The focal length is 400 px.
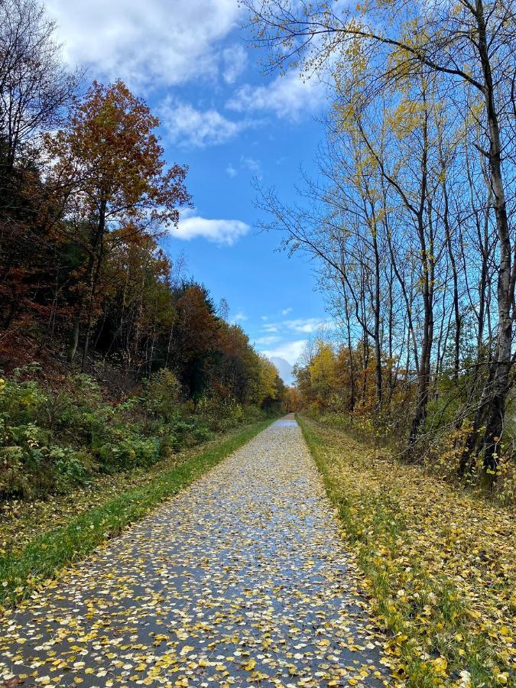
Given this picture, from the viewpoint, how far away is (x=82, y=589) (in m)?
4.32

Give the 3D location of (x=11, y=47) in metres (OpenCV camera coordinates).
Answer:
(-6.73, -8.10, 10.91)

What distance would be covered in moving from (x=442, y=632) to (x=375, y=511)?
3.65m

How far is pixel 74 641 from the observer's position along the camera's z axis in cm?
338

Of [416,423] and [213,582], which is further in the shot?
[416,423]

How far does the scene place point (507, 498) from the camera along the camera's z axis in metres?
7.23

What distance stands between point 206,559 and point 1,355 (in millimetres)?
8000

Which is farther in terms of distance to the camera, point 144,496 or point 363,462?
point 363,462

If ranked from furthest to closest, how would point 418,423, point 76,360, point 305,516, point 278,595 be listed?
point 76,360, point 418,423, point 305,516, point 278,595

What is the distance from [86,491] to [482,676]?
25.6ft

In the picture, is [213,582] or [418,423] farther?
[418,423]

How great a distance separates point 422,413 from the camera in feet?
39.5

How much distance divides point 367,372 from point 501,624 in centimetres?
2042

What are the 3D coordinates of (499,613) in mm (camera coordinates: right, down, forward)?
(2252, 2512, 3719)

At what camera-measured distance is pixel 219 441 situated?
63.4 feet

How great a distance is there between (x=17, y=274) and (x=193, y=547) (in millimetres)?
9595

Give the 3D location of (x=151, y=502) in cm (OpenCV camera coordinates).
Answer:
(-209, 312, 784)

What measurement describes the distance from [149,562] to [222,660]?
2.26m

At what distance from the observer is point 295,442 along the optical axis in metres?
20.8

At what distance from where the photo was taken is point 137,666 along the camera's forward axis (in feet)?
10.1

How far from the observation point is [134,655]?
322cm

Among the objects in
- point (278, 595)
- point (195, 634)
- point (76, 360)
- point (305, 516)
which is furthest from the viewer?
point (76, 360)

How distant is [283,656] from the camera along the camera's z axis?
3.28m
